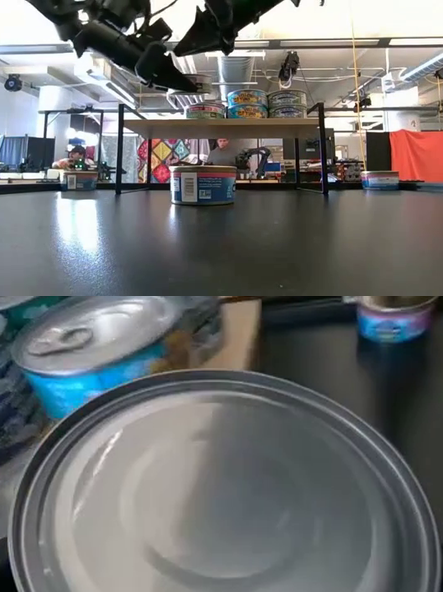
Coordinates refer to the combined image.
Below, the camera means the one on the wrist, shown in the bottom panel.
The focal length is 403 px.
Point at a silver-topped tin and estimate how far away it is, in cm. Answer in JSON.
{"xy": [222, 525], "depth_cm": 8.3}
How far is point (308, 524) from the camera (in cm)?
8.1
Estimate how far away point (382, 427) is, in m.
0.38
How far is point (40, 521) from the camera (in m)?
0.08
